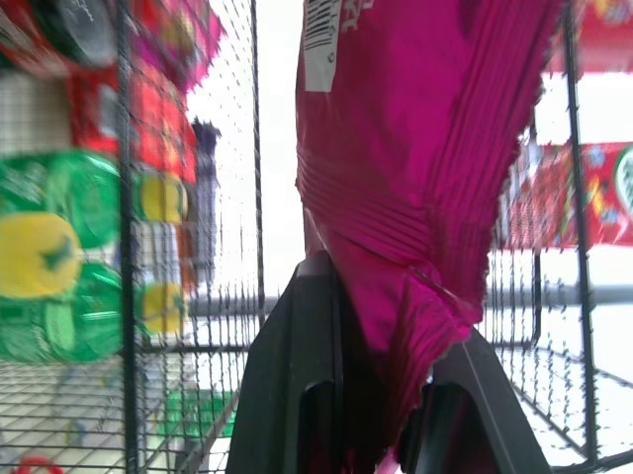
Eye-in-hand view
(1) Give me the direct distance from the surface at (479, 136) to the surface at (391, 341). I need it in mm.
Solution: roughly 36 mm
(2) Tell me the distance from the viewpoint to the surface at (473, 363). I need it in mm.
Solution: roughly 61 mm
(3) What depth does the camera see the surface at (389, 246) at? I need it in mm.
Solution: roughly 65 mm
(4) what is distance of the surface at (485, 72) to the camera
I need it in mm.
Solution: roughly 60 mm
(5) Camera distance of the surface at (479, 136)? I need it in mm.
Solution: roughly 61 mm
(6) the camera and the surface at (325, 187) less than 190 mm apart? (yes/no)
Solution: yes
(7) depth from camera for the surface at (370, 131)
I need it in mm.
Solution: roughly 70 mm
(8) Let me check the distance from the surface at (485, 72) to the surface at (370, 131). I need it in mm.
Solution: roughly 20 mm
